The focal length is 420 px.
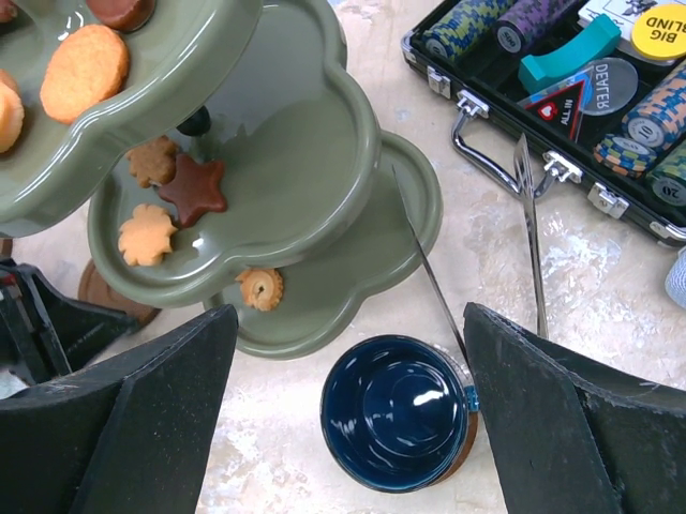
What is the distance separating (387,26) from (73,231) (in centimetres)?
43.4

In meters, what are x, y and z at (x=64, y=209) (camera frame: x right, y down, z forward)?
(-0.111, -0.021, 0.162)

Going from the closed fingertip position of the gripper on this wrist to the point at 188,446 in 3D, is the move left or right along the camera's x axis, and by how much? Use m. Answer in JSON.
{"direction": "left", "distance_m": 0.041}

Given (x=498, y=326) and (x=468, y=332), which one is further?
(x=468, y=332)

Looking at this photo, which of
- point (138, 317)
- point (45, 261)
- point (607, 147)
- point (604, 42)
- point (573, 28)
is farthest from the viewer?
point (45, 261)

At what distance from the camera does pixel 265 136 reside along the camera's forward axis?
27.7 centimetres

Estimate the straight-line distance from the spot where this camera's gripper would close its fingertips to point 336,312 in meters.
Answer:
0.217

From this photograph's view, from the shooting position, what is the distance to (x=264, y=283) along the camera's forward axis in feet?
1.283

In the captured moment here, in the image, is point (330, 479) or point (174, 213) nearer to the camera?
point (174, 213)

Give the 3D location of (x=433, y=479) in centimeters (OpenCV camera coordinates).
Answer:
(4.5, 11.9, 23.1)

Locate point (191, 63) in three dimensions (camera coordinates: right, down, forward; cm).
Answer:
(-5.6, -7.0, 14.5)

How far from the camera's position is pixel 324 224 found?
9.51 inches

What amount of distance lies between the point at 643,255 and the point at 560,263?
60 mm

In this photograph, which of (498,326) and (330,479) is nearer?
(498,326)

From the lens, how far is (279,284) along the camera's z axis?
39.1cm

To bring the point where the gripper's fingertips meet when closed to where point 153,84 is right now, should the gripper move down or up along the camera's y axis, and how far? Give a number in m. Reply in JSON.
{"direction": "up", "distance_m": 0.080}

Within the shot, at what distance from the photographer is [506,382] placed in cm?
10.9

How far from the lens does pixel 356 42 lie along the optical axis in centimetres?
46.6

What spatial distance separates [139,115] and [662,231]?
0.332 metres

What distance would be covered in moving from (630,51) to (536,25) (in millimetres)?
82

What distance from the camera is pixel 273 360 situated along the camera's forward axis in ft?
1.243

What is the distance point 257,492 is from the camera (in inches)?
13.68

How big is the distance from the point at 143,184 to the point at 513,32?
33.3cm

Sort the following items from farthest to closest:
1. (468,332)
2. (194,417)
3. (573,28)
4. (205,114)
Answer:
(573,28) > (205,114) > (468,332) > (194,417)

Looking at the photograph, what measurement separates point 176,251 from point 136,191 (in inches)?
2.46

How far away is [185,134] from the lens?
10.53 inches

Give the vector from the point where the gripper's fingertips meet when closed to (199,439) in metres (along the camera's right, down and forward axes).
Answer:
(-0.041, 0.031, -0.033)
